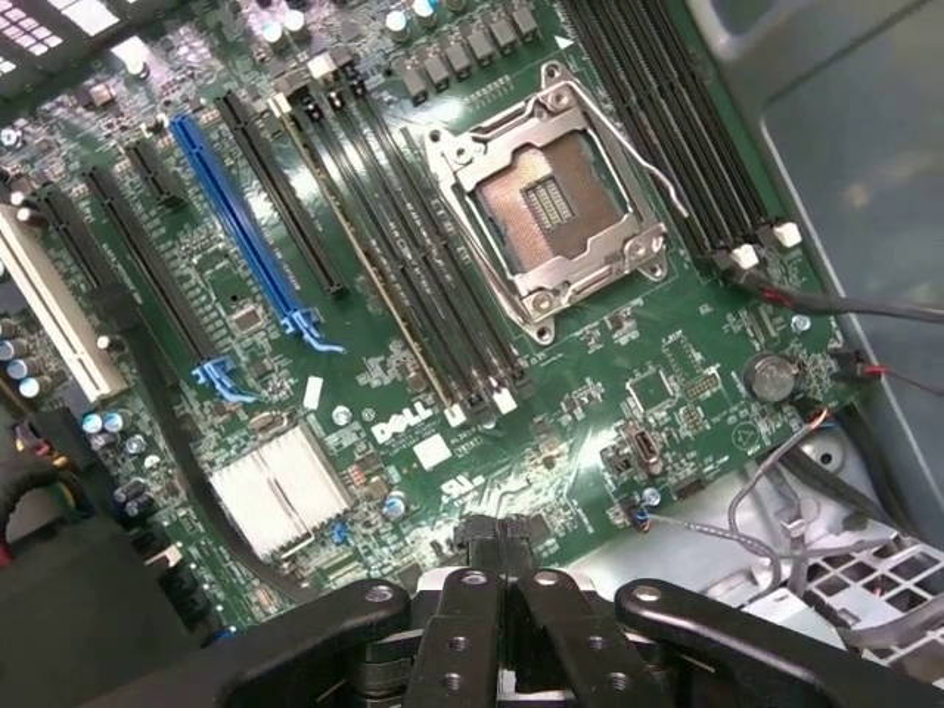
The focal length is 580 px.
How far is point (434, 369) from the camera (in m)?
0.246
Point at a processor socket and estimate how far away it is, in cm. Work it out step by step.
Pixel: (549, 205)
Opposite edges: (498, 113), (598, 289)
Size in the image = sqrt((598 - 498)^2 + (289 - 113)^2) = 202 px
Actual size: about 8.4 cm
Depth = focal length * actual size / size in the image = 580 * 8.4 / 202 = 24.1 cm
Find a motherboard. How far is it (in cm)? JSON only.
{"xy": [359, 280], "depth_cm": 24.5}
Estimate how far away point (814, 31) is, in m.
0.195
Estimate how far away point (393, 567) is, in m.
0.256
